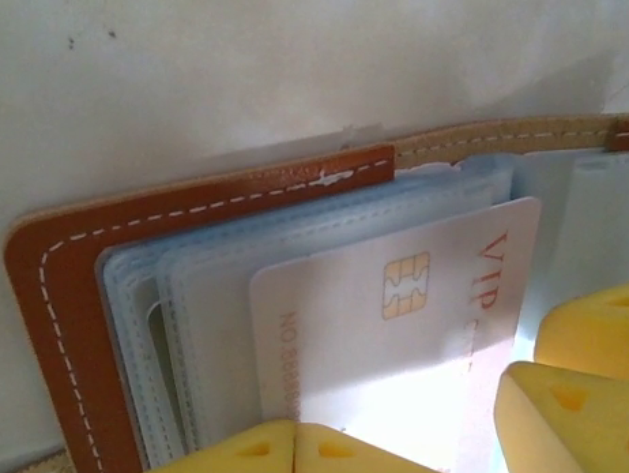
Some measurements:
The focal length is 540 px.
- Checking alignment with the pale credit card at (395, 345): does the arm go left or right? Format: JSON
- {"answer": "right"}
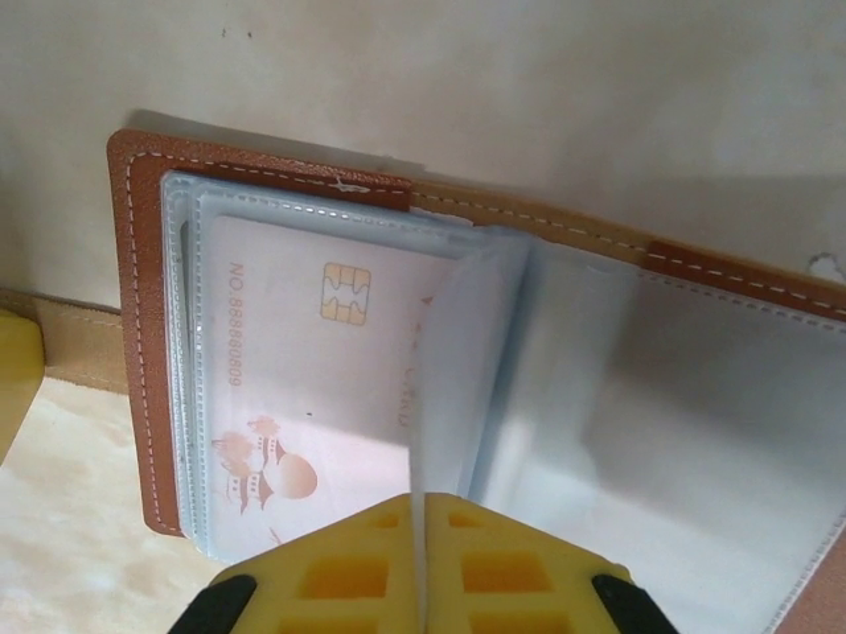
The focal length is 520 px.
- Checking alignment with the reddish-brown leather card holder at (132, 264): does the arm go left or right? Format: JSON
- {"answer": "left"}
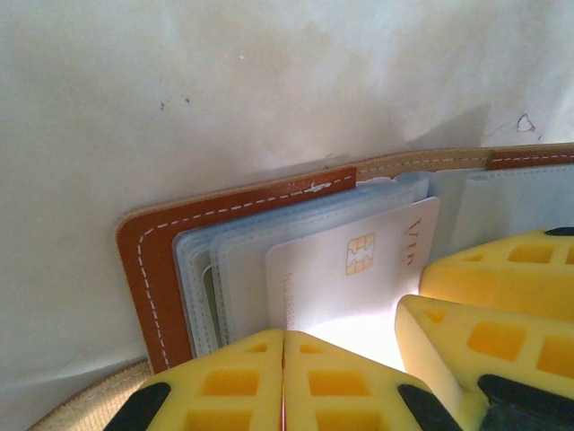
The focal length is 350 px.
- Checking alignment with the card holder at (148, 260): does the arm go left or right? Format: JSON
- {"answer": "left"}
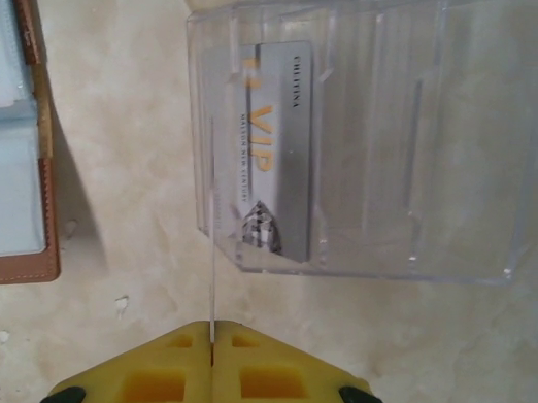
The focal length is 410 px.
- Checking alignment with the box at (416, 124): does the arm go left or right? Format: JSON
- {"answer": "right"}
